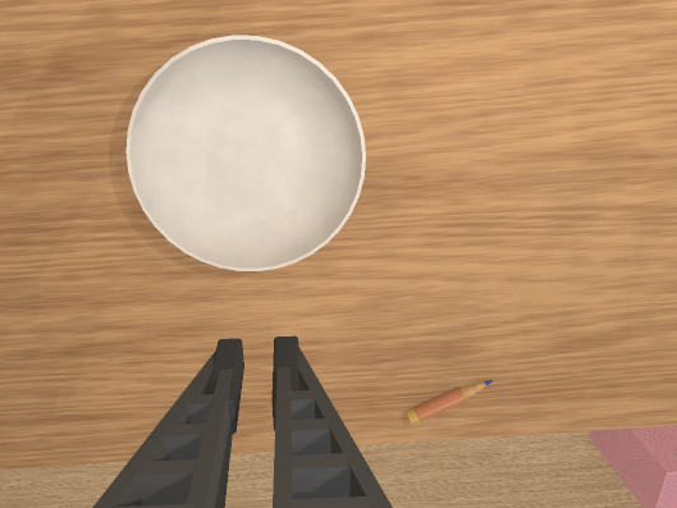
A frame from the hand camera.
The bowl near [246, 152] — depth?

43.9 centimeters

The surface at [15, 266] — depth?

46.4 centimeters

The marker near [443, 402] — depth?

56.1 centimeters

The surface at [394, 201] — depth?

47.6 centimeters

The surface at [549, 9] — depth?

42.2 centimeters

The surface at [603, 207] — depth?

50.0 centimeters

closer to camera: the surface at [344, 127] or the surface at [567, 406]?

the surface at [344, 127]

